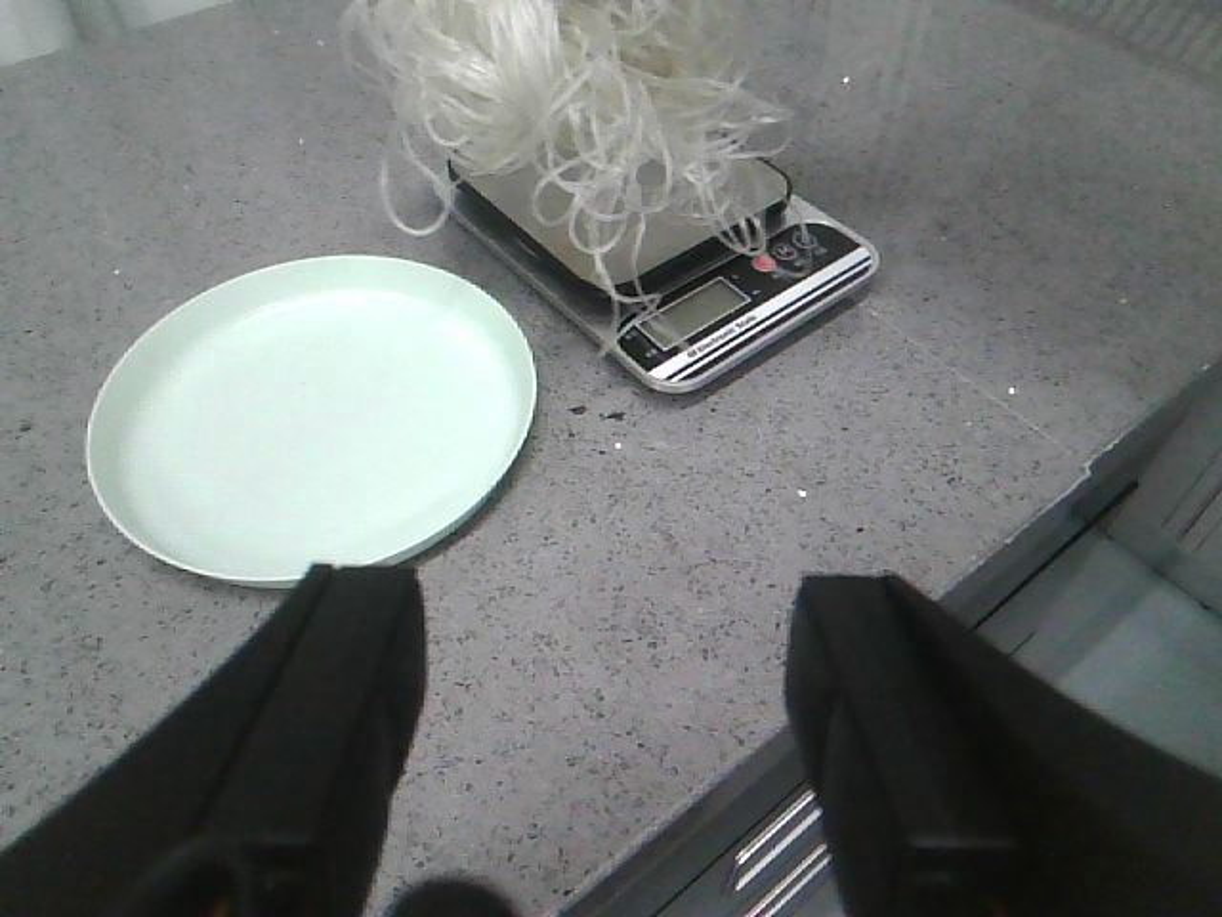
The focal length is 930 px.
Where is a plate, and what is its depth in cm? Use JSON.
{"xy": [329, 409], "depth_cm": 41.3}
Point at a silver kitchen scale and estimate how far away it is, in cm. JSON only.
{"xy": [728, 304], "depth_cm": 43.5}
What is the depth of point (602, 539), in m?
0.37
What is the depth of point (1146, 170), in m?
0.55
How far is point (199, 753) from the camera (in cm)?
7.7
